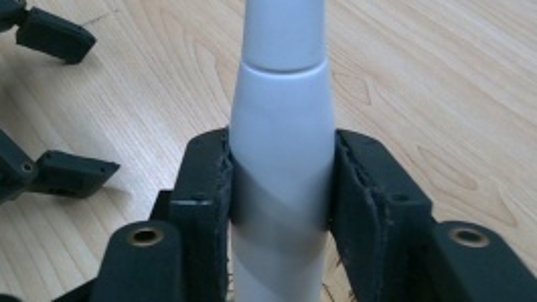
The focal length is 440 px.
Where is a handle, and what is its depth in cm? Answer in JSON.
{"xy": [280, 112], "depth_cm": 8.1}
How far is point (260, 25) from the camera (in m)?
0.079
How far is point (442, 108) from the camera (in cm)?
26.2
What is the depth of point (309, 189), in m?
0.087
